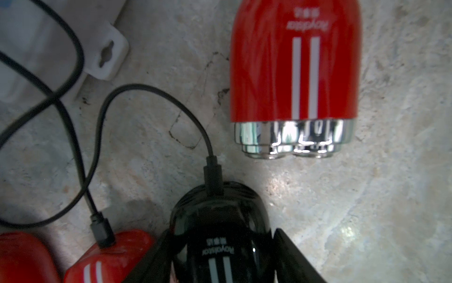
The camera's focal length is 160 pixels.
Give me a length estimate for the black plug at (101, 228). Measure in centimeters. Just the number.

1.9

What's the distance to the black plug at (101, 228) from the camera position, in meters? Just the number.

0.090

